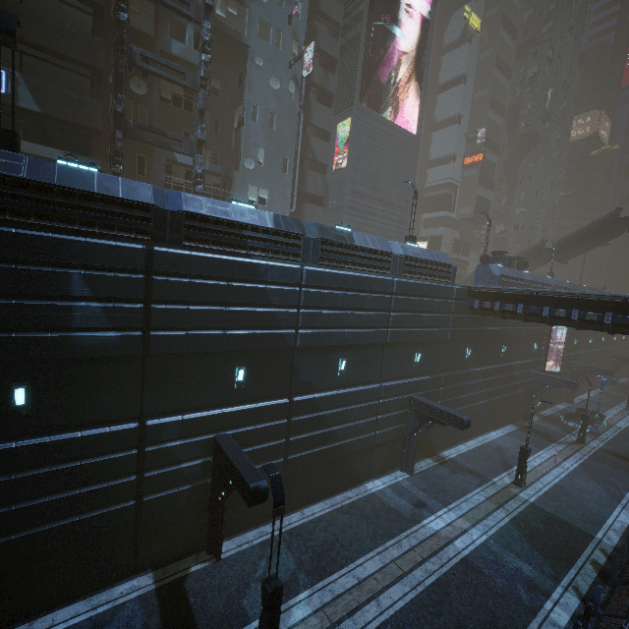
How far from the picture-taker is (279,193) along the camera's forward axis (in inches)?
1034

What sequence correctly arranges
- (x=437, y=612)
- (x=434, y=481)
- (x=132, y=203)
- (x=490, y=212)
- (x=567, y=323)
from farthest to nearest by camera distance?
1. (x=490, y=212)
2. (x=434, y=481)
3. (x=567, y=323)
4. (x=437, y=612)
5. (x=132, y=203)

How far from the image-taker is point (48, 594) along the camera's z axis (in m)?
10.1

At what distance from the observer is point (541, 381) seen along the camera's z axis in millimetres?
29094

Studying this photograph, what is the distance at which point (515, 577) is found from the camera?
512 inches

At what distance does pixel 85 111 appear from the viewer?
53.1 ft

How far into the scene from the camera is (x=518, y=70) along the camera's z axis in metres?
61.4

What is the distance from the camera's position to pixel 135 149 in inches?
791

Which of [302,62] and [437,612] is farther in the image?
[302,62]

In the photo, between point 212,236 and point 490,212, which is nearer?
point 212,236

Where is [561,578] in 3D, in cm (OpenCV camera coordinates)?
(1035, 1105, 1316)

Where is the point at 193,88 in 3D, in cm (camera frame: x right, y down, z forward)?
(-768, -1427, 1989)

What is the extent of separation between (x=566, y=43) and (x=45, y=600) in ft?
296

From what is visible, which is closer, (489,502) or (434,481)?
(489,502)

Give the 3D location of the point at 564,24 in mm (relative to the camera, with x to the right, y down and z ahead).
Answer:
(44115, -51222, 55469)

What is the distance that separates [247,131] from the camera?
2402 cm

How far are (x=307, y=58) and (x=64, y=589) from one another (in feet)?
126

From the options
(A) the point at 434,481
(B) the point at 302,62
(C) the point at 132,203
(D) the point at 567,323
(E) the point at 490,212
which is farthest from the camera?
(E) the point at 490,212

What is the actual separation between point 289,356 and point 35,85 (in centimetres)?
1767

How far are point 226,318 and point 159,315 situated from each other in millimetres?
2326

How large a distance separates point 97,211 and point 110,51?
16.2 meters

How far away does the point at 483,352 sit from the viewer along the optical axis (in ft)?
80.4

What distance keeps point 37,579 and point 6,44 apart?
16776 mm
